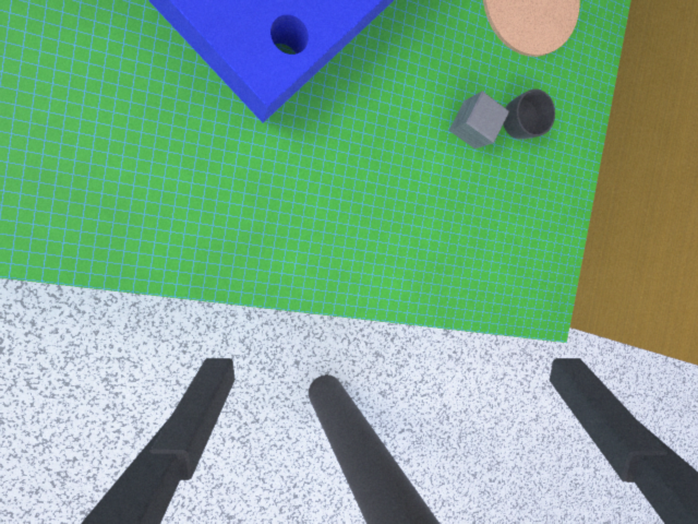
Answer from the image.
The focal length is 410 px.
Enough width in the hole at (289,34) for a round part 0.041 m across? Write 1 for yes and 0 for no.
0

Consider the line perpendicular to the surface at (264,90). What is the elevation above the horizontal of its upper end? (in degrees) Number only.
90

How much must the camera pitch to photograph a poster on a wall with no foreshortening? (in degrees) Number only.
73

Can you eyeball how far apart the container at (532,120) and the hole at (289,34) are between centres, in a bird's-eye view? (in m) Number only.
0.210

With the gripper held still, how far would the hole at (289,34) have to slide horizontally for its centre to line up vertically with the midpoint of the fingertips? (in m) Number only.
0.160

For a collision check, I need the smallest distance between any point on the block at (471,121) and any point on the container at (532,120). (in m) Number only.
0.012

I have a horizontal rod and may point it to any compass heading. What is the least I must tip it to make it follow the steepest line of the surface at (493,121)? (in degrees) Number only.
0

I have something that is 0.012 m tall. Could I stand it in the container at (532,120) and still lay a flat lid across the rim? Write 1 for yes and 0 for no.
1

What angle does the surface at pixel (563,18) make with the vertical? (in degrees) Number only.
90

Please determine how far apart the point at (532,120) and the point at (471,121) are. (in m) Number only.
0.082

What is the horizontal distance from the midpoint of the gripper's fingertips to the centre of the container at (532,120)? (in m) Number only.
0.246

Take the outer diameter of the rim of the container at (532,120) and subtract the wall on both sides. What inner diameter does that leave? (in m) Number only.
0.035

